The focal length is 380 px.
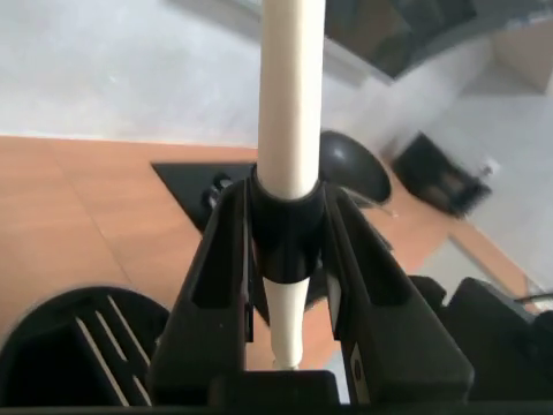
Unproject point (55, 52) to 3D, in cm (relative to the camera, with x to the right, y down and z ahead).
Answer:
(-34.1, -24.0, 55.9)

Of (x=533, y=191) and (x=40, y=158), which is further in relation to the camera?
(x=533, y=191)

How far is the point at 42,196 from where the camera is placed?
21.63 inches

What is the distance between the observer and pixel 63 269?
1.613ft

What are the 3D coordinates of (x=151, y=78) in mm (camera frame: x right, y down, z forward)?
(-234, -241, 688)

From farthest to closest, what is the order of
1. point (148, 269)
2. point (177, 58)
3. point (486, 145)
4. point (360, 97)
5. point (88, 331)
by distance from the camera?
point (486, 145), point (360, 97), point (177, 58), point (148, 269), point (88, 331)

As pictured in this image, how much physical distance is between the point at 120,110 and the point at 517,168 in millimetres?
1463

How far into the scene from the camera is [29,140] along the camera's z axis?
1.948ft

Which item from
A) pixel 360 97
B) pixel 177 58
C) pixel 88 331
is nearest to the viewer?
pixel 88 331

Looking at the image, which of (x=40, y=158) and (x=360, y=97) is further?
(x=360, y=97)

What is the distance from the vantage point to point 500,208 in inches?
59.16

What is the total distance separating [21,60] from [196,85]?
0.310 m

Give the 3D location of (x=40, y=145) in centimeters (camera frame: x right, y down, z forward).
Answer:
(-39.5, -10.4, 60.4)

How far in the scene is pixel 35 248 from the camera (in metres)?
0.485

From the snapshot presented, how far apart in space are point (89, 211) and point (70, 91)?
0.212 m

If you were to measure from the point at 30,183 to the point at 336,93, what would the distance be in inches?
31.09

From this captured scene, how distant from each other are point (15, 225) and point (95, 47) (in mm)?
309

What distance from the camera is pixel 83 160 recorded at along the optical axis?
0.638m

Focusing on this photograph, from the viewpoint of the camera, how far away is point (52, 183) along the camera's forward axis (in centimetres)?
57.3

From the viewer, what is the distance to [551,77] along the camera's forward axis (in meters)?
1.382

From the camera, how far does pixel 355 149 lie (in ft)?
3.482

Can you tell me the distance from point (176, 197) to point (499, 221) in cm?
136.3

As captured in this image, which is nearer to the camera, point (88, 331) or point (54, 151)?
point (88, 331)
